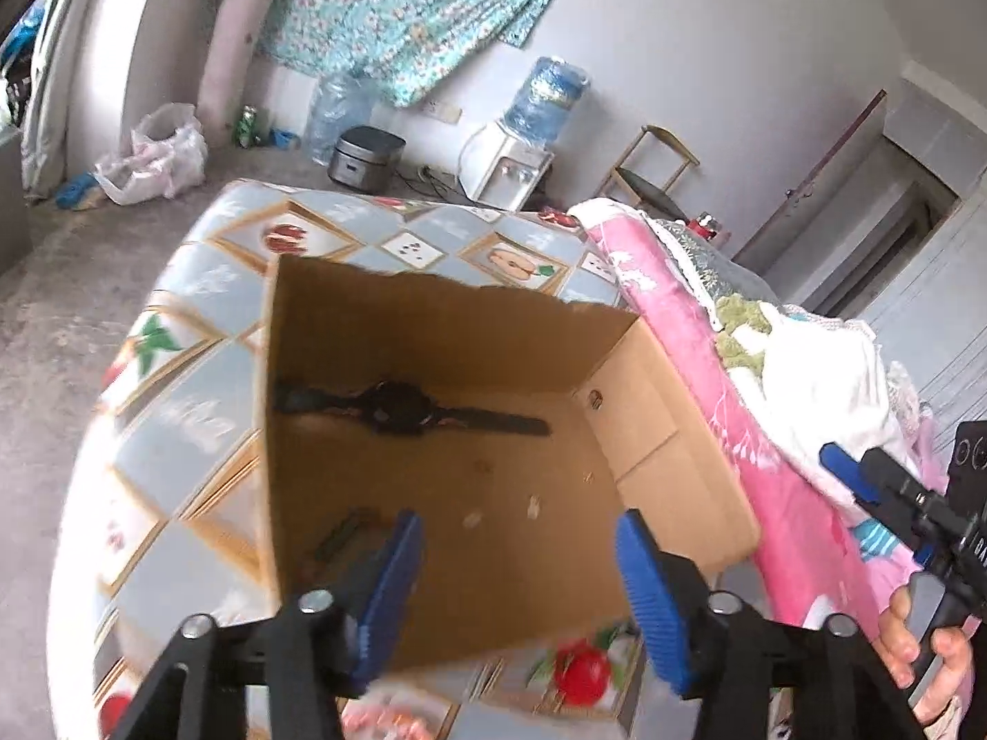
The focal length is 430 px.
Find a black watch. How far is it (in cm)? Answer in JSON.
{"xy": [404, 410], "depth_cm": 30.3}
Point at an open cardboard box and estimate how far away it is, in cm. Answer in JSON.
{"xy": [680, 451], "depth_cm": 31.9}
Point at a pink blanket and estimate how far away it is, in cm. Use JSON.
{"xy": [742, 437], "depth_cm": 49.7}
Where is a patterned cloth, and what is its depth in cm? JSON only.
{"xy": [190, 396], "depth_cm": 23.5}
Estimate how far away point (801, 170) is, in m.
1.925
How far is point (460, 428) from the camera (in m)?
0.334
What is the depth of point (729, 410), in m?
0.519
